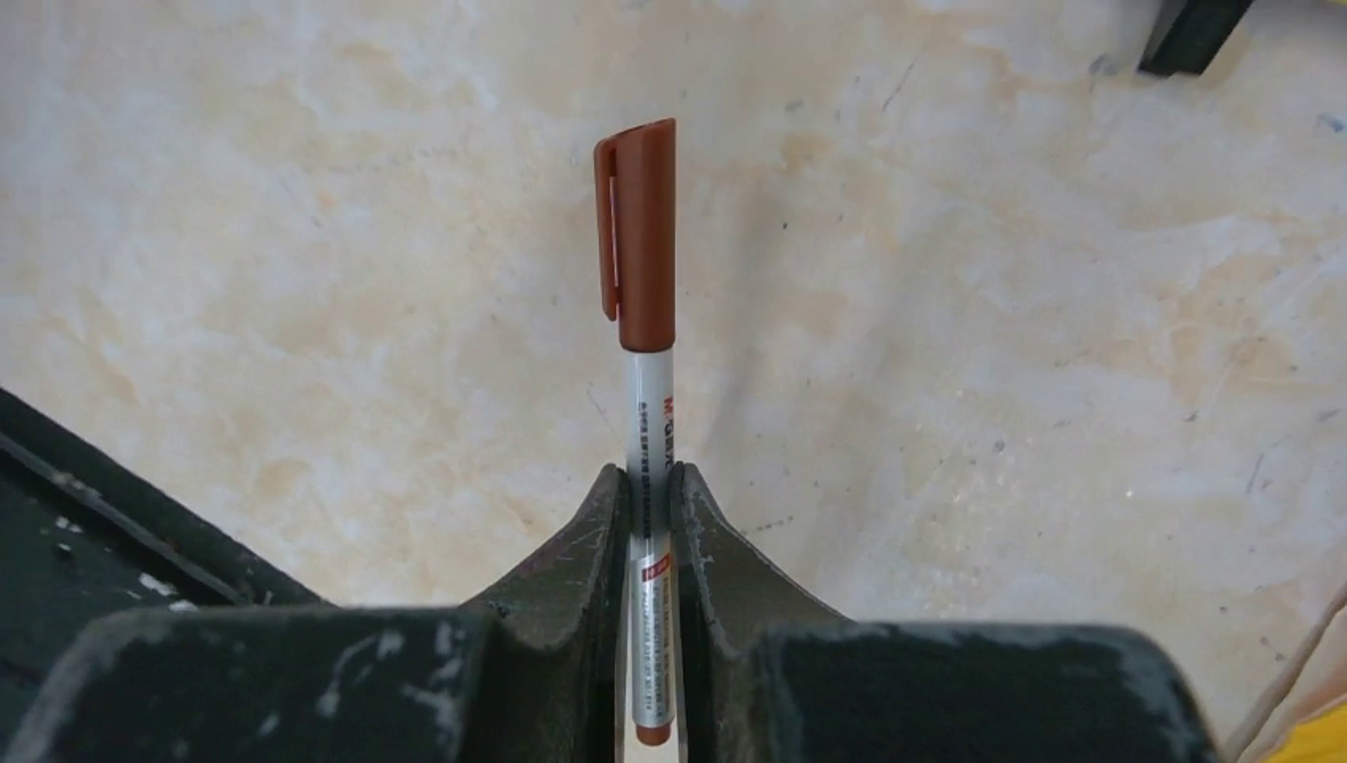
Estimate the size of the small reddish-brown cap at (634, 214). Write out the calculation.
Real span ~ 4.0 cm
Edge pixels: (634, 127), (634, 350)
Apparent span = 350 - 127 = 223 px
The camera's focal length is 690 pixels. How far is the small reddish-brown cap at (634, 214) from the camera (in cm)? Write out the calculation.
Depth = focal length * real span / apparent span = 690 * 4.0 / 223 = 12.4 cm
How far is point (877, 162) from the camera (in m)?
0.20
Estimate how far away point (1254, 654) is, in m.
0.19
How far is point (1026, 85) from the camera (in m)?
0.20
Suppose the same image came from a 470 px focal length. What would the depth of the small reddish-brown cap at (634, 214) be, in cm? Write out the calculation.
Depth = focal length * real span / apparent span = 470 * 4.0 / 223 = 8.4 cm
